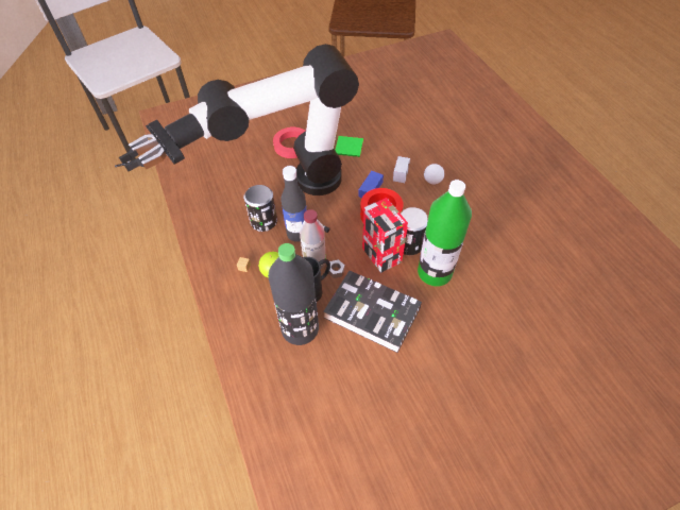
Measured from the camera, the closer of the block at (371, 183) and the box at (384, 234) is the box.
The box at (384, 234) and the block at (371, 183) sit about 0.30 m from each other.
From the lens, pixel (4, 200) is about 2.45 m away.
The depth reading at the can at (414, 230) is 1.17 m.
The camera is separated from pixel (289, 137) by 1.52 m.
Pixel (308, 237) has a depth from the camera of 1.13 m.
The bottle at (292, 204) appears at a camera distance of 1.17 m.
